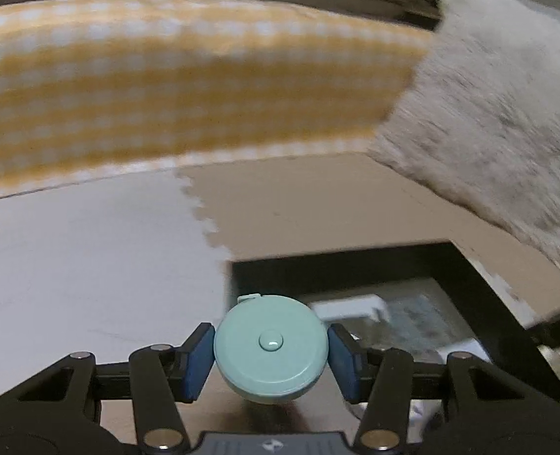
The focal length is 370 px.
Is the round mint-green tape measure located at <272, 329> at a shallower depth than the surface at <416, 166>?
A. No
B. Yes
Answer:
B
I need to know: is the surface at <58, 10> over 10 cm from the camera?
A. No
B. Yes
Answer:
B
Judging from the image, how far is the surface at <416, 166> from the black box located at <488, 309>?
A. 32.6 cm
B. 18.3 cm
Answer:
A
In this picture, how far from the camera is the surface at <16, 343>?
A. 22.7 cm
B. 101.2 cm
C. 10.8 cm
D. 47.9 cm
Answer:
A
